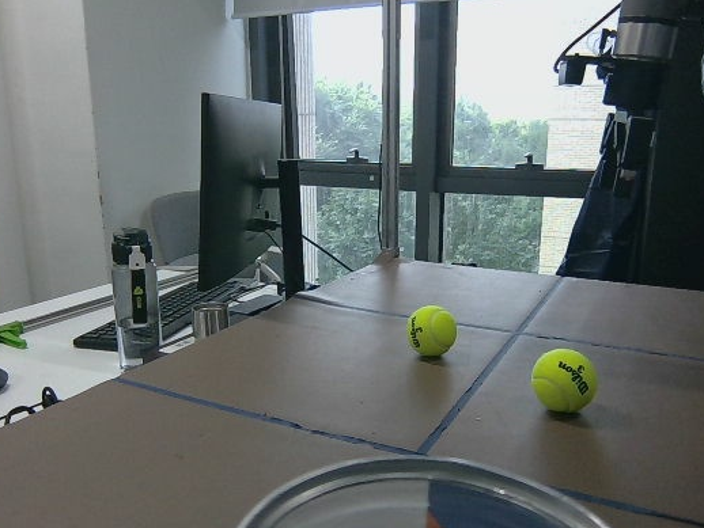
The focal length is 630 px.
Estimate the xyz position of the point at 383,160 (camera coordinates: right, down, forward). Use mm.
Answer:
(69, -223, 1371)

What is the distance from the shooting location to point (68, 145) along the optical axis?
2.273 metres

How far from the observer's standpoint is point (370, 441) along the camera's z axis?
2.022ft

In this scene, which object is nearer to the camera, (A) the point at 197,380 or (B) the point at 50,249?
(A) the point at 197,380

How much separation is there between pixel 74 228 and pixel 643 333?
6.653 feet

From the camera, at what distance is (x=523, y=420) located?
0.659 meters

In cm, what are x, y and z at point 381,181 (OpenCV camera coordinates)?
(6.4, -18.1, 138.8)

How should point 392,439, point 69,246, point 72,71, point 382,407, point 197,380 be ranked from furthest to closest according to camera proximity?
point 69,246 > point 72,71 > point 197,380 > point 382,407 > point 392,439

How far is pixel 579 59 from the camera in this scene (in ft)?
2.575

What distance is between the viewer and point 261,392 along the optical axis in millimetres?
729

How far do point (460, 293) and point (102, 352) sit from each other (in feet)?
2.131

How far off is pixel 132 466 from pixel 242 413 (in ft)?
0.440

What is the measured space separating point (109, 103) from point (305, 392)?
6.151 ft

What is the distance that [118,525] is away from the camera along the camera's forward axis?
0.490 m

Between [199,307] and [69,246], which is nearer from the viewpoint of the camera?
[199,307]

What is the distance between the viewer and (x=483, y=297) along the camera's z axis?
3.691 ft

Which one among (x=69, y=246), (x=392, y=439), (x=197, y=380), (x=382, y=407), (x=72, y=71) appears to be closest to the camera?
(x=392, y=439)

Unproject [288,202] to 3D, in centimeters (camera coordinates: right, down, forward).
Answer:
(-12.3, -12.0, 124.8)

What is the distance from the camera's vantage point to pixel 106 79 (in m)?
2.251

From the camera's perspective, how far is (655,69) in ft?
2.497

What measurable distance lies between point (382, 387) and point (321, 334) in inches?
8.29

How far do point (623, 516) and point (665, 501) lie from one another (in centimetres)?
4.7

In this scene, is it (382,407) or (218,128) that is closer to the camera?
(382,407)
